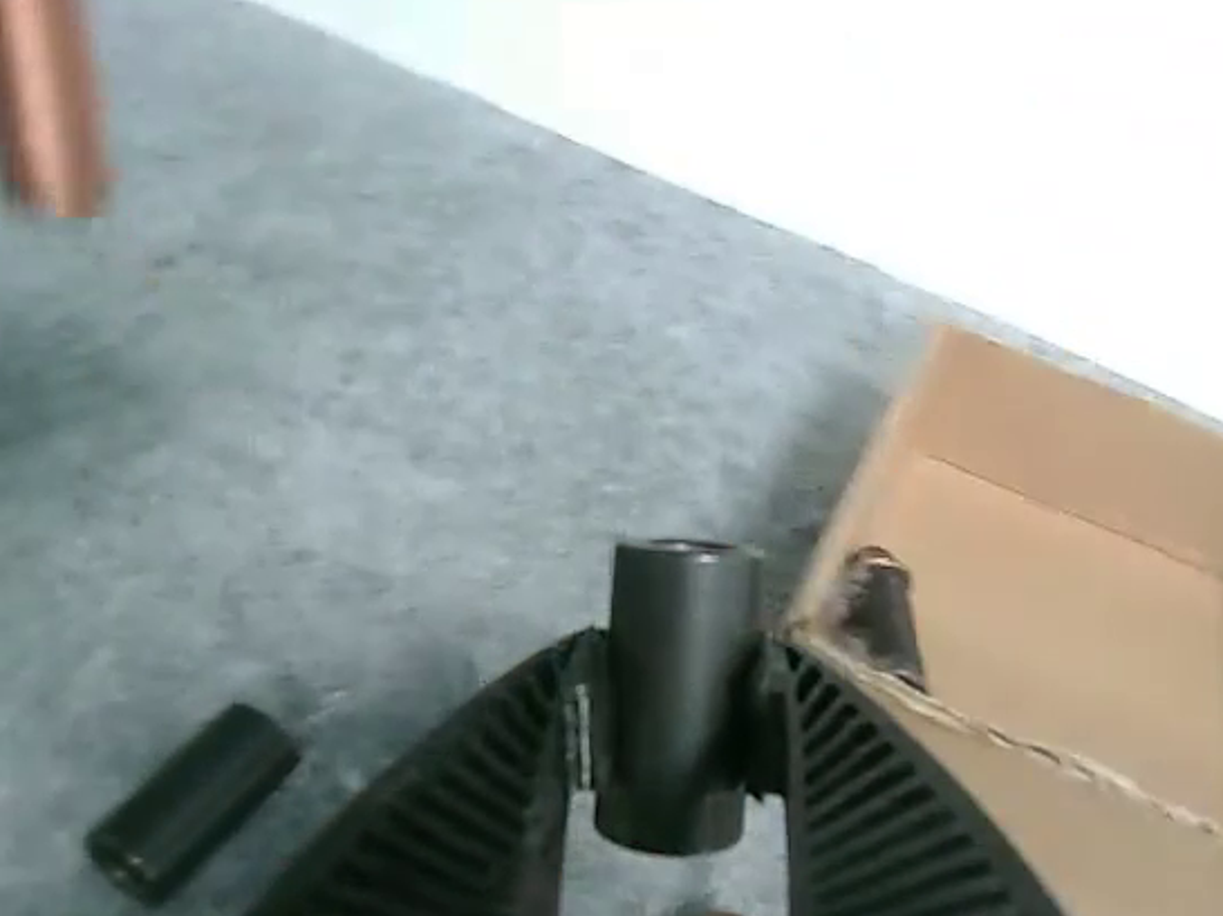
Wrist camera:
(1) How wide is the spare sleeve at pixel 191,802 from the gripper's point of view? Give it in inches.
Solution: 0.7 inches
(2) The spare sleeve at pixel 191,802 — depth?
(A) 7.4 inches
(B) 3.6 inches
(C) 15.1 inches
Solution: A
